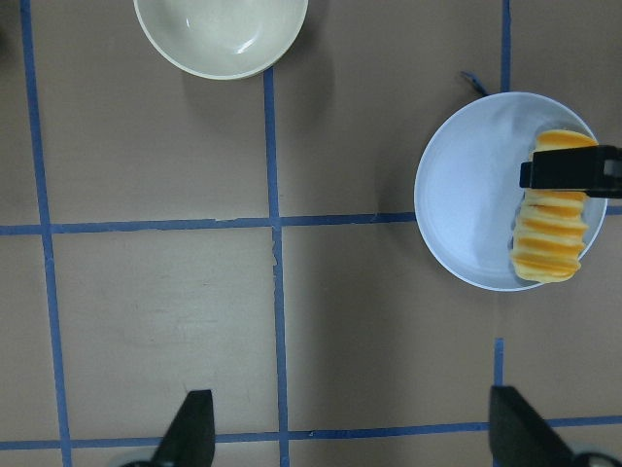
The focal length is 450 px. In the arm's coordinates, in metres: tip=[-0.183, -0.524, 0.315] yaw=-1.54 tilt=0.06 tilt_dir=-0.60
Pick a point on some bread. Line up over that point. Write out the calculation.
Bread: pixel (547, 245)
Where the gripper would land: (317, 269)
Offset right in the image ≈ 0.221 m
Offset up in the image ≈ 0.024 m
Image right, in the arm's axes = (cos(yaw), sin(yaw)) = (cos(-1.54), sin(-1.54)) = (0.031, -1.000)
Image up, in the arm's axes = (-sin(yaw), cos(yaw)) = (1.000, 0.031)
Move = offset right × image right + offset up × image up = 0.221 × (0.031, -1.000) + 0.024 × (1.000, 0.031) = (0.031, -0.220) m
Goal = tip + move = (-0.183, -0.524) + (0.031, -0.220) = (-0.152, -0.744) m
Distance to move = √(0.031² + (-0.220)²) = 0.222 m
Lined up before moving (within 0.02 m)? 0.222 ≥ 0.02, so no
